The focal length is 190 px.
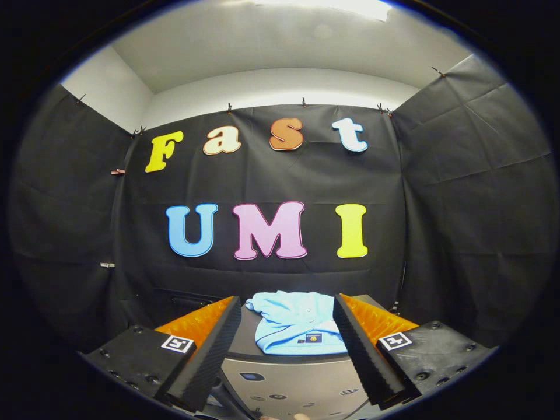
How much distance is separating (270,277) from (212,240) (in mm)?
366

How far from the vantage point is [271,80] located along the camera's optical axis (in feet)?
4.190

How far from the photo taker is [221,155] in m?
1.045

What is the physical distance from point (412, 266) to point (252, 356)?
920mm

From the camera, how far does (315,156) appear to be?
1000 millimetres

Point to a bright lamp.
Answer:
[342,6]

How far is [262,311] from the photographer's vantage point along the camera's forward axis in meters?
0.419

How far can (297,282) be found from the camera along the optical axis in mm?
852

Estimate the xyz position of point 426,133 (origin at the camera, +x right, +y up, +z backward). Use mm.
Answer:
(805, 508, -749)

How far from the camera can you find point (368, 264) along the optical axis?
33.16 inches

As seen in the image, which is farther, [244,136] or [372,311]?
[244,136]

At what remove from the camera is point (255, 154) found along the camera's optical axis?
1.031 metres

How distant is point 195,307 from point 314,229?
652mm

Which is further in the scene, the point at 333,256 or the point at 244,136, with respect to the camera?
the point at 244,136

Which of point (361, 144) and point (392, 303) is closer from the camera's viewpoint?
point (392, 303)

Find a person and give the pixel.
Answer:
[300,417]

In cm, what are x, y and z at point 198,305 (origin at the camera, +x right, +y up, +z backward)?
(-28.7, -37.1, -53.7)

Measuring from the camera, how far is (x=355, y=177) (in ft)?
3.127

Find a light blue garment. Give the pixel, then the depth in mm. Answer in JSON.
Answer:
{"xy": [294, 327], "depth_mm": 336}

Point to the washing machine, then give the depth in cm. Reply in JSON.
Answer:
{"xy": [242, 344], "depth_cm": 28.7}

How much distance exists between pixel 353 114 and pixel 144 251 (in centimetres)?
166.7
